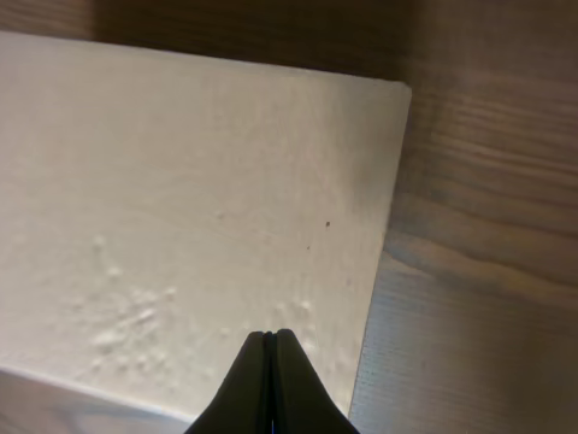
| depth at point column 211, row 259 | 5.8 inches. |
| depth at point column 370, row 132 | 5.5 inches. |
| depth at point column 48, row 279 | 5.9 inches. |
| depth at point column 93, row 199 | 5.9 inches. |
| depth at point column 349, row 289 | 5.5 inches. |
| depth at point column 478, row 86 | 8.8 inches. |
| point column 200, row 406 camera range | 5.7 inches. |
